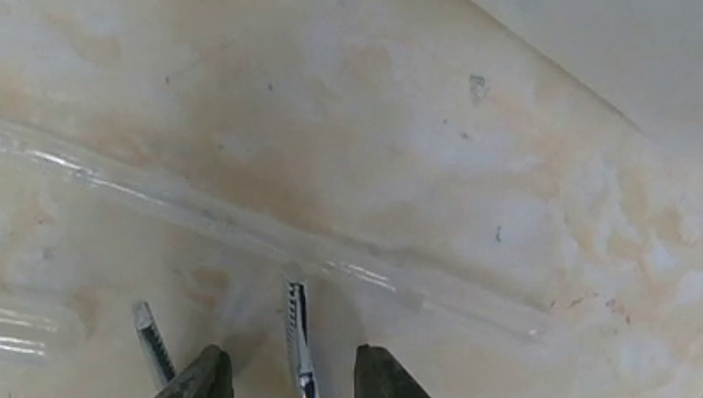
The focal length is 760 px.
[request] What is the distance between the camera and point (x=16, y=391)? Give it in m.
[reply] 0.140m
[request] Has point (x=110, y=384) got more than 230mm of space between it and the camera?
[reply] nope
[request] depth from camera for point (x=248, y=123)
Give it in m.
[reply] 0.143m
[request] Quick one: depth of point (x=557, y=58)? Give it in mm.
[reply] 156mm
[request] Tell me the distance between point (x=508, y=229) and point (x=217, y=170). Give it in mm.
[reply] 62mm
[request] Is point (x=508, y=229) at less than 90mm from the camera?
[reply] nope
